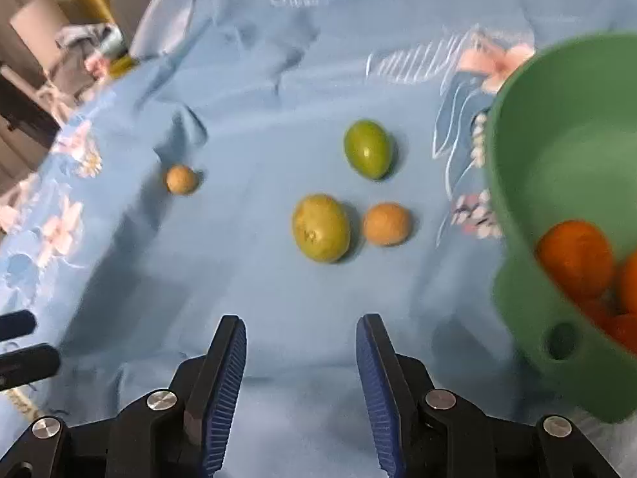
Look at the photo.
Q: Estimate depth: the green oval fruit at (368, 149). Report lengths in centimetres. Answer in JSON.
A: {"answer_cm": 25.7}
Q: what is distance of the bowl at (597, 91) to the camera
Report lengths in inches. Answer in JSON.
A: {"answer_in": 7.1}
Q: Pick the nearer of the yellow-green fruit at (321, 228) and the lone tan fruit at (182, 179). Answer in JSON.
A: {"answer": "yellow-green fruit"}
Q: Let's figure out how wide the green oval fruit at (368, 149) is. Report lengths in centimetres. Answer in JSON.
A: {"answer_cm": 4.2}
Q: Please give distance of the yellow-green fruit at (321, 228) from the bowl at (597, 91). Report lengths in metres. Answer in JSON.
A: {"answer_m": 0.190}
